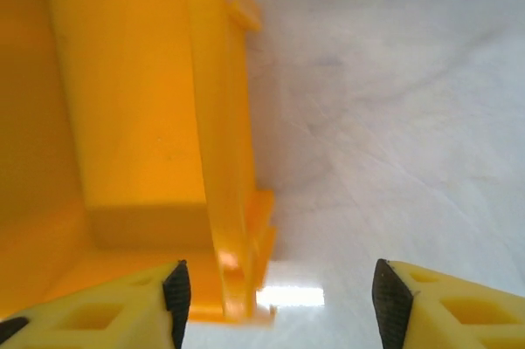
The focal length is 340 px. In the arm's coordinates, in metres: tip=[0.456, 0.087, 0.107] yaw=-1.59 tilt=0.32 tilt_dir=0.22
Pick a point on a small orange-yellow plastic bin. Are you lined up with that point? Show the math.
Small orange-yellow plastic bin: at (127, 168)
Going straight down, the gripper lands at: (293, 190)
Error right in the image ~ -0.090 m
Error up in the image ~ 0.012 m
Image right, in the arm's axes = (cos(yaw), sin(yaw)) = (cos(-1.59), sin(-1.59)) = (-0.019, -1.000)
Image up, in the arm's axes = (-sin(yaw), cos(yaw)) = (1.000, -0.019)
Move = error right * image right + error up * image up = -0.090 * (-0.019, -1.000) + 0.012 * (1.000, -0.019) = (0.014, 0.090) m
Goal = tip + move = (0.456, 0.087) + (0.014, 0.090) = (0.470, 0.177) m
Length of the move = sqrt(0.014**2 + 0.090**2) = 0.091 m
Lined up (within 0.02 m)? 0.091 >= 0.02, so no
